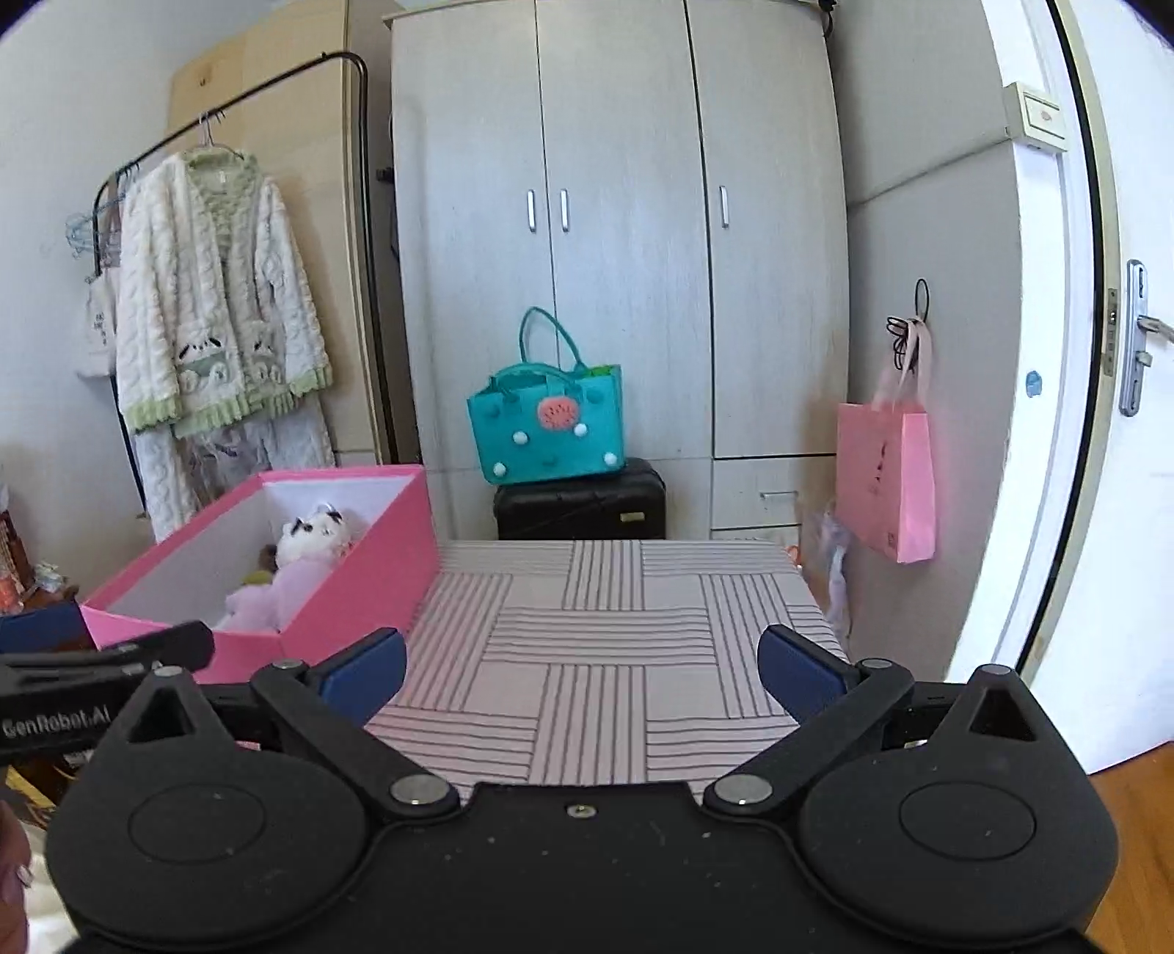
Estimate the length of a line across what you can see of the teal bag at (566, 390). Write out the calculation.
Real size ≈ 30.8 cm
Edges: (467, 400), (621, 386)
Size in the image = √((621 − 467)² + (400 − 386)²) = 155 px
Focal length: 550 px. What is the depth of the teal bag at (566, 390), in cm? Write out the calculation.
Distance from the camera = focal length × real size / size in the image = 550 × 30.8 / 155 = 109.3 cm
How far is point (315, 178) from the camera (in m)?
1.14
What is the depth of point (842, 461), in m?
1.07
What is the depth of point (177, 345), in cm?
86.7
